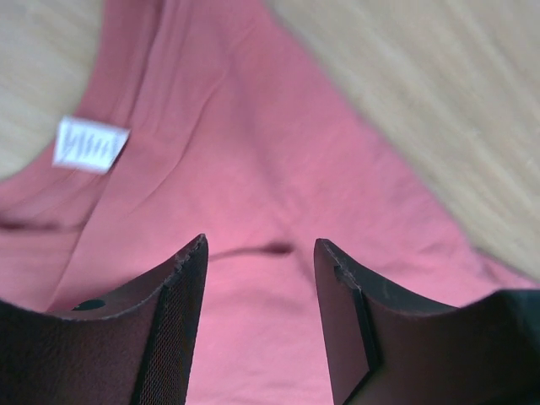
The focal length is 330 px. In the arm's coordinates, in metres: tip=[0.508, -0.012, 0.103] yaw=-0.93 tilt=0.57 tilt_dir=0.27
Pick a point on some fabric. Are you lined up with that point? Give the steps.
Fabric: pixel (246, 152)
Where the gripper would land: (236, 189)
Offset right in the image ~ 0.008 m
Offset up in the image ~ 0.025 m
Image right, in the arm's axes = (cos(yaw), sin(yaw)) = (cos(-0.93), sin(-0.93)) = (0.598, -0.802)
Image up, in the arm's axes = (-sin(yaw), cos(yaw)) = (0.802, 0.598)
Move = offset right * image right + offset up * image up = 0.008 * (0.598, -0.802) + 0.025 * (0.802, 0.598) = (0.025, 0.009) m
Target = tip + move = (0.508, -0.012) + (0.025, 0.009) = (0.533, -0.003) m
Distance to move = sqrt(0.025**2 + 0.009**2) = 0.027 m
Lined up (within 0.02 m)? 0.027 >= 0.02, so no
